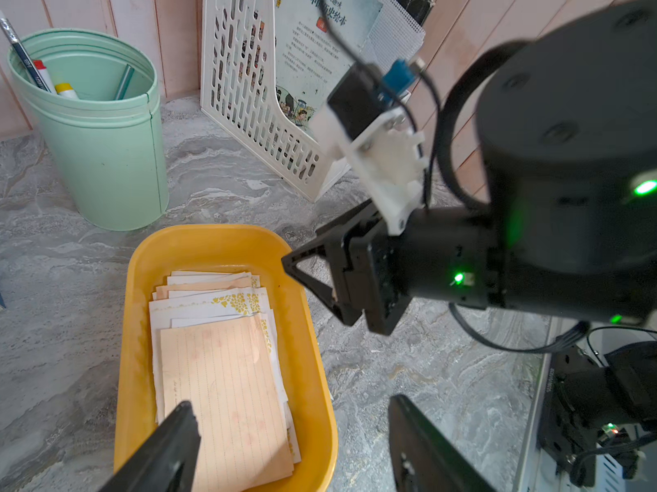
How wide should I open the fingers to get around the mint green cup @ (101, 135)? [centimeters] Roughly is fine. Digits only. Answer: 11
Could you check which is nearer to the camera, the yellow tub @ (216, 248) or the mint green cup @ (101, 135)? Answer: mint green cup
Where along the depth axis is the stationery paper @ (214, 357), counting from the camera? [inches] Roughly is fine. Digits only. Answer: 11
